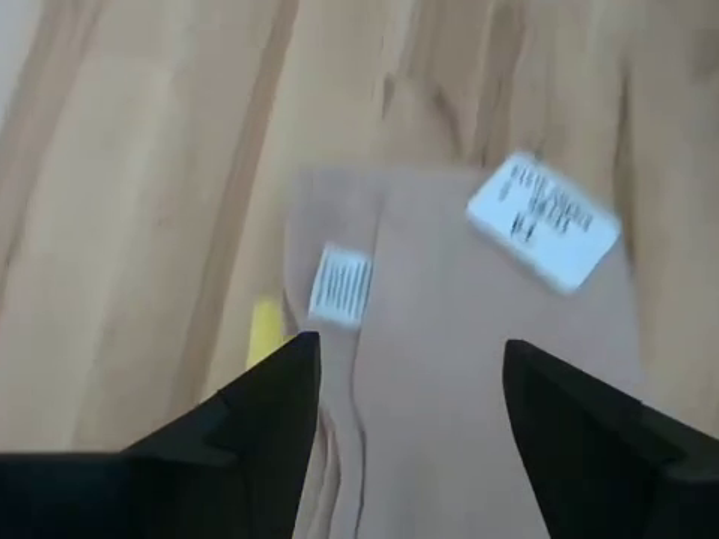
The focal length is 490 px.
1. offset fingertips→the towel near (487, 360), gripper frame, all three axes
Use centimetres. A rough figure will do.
3 cm to the right, 3 cm down and 5 cm forward
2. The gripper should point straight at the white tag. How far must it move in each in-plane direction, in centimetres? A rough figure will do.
5 cm to the right and 1 cm up
